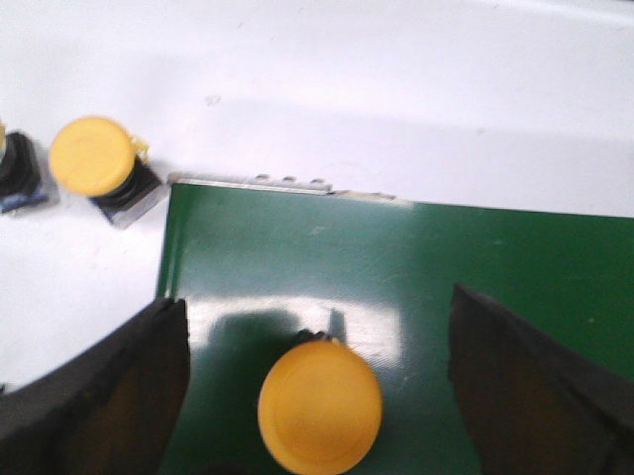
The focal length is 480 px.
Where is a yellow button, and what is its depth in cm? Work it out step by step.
Position in the image: (320, 406)
Opposite edges: (259, 408), (381, 408)
Span in pixels = 381 - 259 = 122 px
Physical span: about 4.1 cm
Distance from the camera = focal length * physical span / span in pixels = 480 * 4.1 / 122 = 16.1 cm
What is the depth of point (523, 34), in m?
0.35
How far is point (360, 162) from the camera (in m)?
0.32
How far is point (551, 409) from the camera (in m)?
0.08
